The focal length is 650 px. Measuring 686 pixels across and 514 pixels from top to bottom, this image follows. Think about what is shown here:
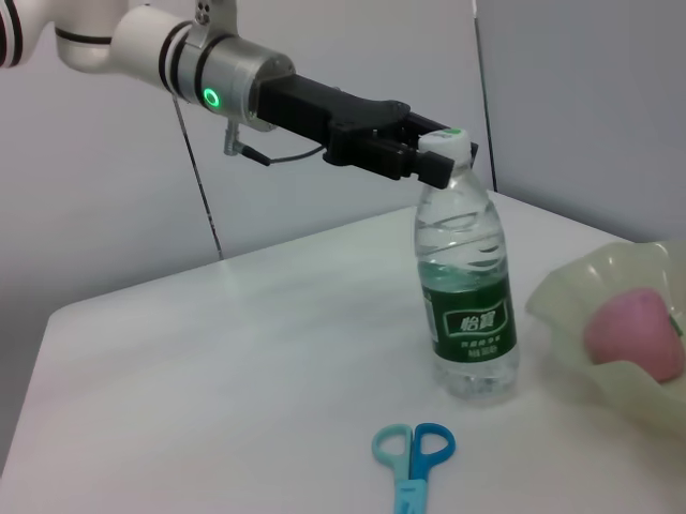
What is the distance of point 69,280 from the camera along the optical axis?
0.821 meters

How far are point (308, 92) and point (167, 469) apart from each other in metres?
0.270

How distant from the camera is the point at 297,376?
52.4 centimetres

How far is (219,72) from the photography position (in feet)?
1.417

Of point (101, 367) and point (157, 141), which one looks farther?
point (157, 141)

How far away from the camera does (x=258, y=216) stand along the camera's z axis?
0.876 metres

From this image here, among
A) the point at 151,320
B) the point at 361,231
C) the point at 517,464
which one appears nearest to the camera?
the point at 517,464

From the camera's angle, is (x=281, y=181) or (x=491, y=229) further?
(x=281, y=181)

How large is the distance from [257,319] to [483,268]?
0.292 metres

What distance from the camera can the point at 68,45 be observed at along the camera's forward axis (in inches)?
18.37

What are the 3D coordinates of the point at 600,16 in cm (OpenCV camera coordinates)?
(24.1, -23.3, 63.2)

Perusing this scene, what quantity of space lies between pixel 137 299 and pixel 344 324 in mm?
290

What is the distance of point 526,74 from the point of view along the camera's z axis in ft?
2.573

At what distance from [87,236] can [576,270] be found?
1.937 ft

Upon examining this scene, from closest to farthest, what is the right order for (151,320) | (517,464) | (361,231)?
(517,464) < (151,320) < (361,231)

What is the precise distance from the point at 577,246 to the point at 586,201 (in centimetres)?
10.4

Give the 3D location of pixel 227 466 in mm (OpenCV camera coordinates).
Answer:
(-81, 138, 433)

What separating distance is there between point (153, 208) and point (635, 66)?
570mm

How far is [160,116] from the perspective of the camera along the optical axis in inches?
31.12

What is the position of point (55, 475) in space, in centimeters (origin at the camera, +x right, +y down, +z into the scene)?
(-20.7, 15.3, 46.1)

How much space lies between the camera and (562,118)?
74.1cm

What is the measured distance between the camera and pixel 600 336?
436 mm

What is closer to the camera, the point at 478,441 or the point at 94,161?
the point at 478,441
